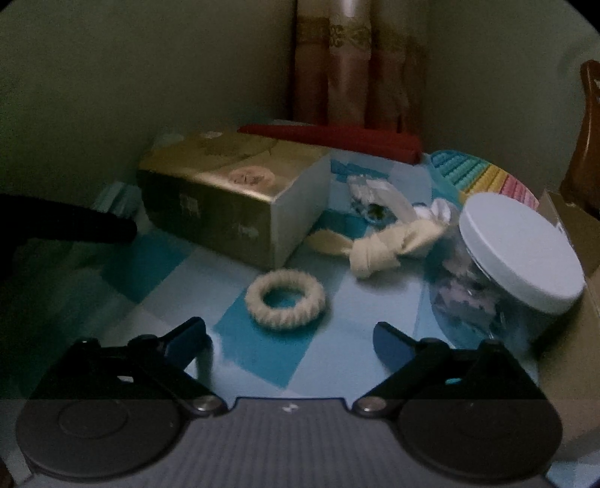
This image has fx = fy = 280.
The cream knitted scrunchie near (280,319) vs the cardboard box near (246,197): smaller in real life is the cream knitted scrunchie.
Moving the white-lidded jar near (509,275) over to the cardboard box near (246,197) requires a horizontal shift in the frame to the left.
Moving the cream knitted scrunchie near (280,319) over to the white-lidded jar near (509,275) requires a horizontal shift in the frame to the right.
